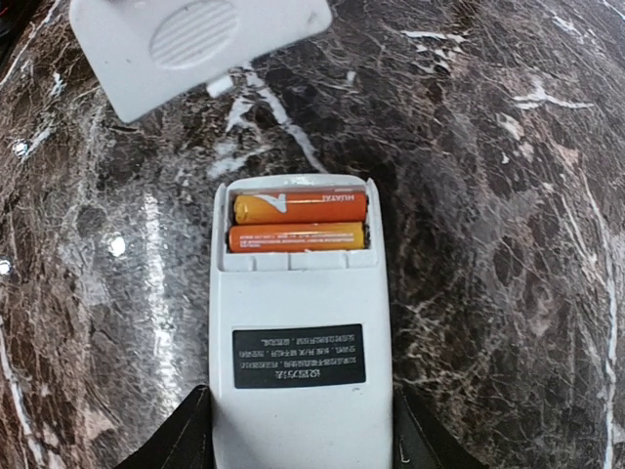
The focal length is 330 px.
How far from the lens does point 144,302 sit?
0.11 m

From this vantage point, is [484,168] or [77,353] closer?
[77,353]

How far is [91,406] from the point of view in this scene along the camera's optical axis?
3.94 inches

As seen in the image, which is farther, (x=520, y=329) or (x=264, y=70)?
(x=264, y=70)

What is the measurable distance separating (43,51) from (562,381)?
377 mm

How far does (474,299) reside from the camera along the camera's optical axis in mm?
110

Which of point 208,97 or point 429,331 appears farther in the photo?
point 208,97

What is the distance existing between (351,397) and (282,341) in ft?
0.08

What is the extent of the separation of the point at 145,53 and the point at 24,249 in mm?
133

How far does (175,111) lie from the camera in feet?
0.47

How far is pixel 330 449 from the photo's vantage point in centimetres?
7.9

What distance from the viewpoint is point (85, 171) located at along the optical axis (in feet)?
0.45

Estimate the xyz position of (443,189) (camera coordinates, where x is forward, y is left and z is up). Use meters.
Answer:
(0.125, -0.056, 0.018)

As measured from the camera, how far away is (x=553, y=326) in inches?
4.09

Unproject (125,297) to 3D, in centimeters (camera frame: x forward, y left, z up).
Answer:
(11.5, 6.8, -2.4)

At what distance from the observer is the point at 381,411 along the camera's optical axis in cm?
8.3

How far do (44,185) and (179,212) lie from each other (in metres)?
0.09

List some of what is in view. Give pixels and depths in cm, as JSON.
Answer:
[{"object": "white remote control", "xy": [298, 313], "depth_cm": 9.4}]
